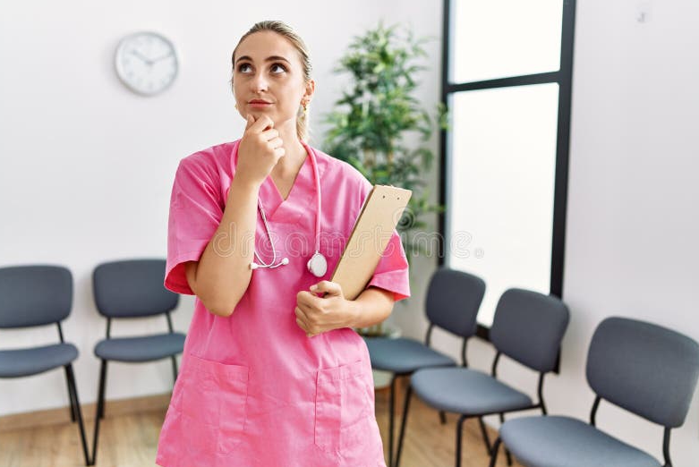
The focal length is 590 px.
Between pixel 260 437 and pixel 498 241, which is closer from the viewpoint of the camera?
pixel 260 437

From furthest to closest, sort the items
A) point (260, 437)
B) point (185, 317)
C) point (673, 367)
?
point (185, 317)
point (673, 367)
point (260, 437)

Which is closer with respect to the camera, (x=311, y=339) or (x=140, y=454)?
(x=311, y=339)

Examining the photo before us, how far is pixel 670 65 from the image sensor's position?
194cm

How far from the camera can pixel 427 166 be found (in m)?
3.21

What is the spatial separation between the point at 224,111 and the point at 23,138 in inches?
38.4

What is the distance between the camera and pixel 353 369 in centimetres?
109

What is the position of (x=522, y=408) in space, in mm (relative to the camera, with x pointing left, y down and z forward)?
(-656, 664, 2238)

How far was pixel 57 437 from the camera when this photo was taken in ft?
9.42

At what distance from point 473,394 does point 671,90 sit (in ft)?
4.23

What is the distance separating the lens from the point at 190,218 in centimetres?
100

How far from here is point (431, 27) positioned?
328 centimetres

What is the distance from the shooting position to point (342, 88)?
321 cm

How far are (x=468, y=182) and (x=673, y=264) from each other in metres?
1.32

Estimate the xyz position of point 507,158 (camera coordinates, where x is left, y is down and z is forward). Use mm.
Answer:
(-759, -360, 2835)

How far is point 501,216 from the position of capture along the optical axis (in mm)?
2888

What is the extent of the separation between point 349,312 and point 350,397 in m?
0.17

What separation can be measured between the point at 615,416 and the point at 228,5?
8.71ft

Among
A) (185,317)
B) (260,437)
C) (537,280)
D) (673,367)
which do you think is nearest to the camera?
(260,437)

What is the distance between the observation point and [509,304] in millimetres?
2516

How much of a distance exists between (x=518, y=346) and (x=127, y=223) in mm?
2025

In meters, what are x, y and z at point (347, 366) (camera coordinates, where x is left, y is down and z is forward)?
(0.00, 0.24, 1.08)
